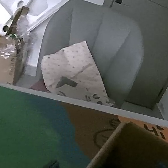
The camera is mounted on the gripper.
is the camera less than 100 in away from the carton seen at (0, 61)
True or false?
true

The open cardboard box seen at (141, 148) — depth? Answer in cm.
approx. 26.4 cm

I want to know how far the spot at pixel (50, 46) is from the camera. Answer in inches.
approx. 36.9 in

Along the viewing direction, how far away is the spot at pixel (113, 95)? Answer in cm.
approx. 100.7 cm

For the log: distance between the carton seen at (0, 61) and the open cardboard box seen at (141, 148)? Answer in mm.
approx. 1562 mm

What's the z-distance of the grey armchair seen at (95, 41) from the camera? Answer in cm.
approx. 102.5 cm

